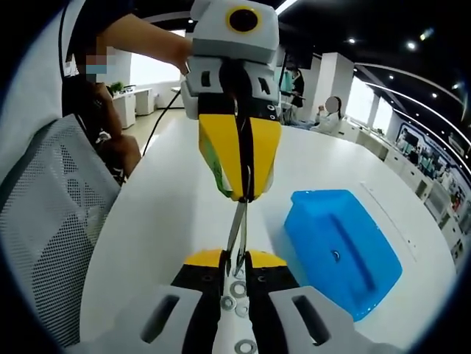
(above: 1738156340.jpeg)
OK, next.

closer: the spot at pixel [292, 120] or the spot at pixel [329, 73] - the spot at pixel [292, 120]
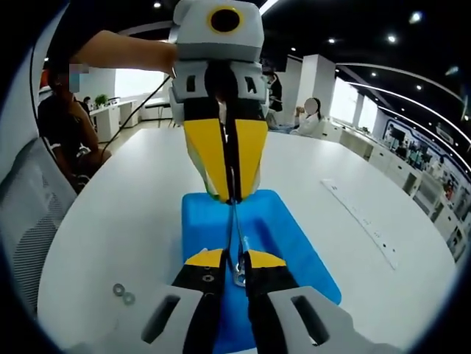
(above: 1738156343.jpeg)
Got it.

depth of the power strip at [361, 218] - 25 cm
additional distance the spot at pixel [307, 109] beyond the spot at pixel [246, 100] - 173 cm
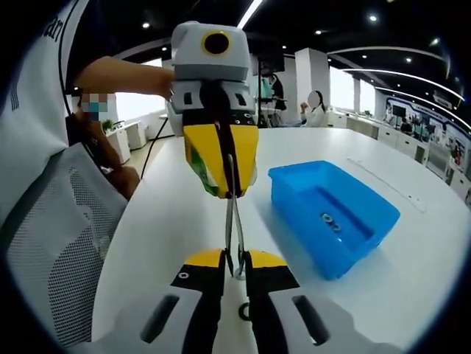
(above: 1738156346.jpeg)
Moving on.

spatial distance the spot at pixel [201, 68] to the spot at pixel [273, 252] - 21 cm
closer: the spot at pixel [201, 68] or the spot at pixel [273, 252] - the spot at pixel [201, 68]
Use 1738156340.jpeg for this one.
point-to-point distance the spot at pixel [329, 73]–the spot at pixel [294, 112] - 245 cm
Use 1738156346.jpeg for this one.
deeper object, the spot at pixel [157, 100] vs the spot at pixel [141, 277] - the spot at pixel [157, 100]
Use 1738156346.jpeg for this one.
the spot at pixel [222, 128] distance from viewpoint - 11 cm
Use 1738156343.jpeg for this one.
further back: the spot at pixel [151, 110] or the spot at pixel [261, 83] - the spot at pixel [151, 110]
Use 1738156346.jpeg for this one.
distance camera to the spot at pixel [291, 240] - 17 cm
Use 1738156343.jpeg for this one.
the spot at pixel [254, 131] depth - 10 cm
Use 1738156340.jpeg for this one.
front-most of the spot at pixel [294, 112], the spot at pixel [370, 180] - the spot at pixel [370, 180]
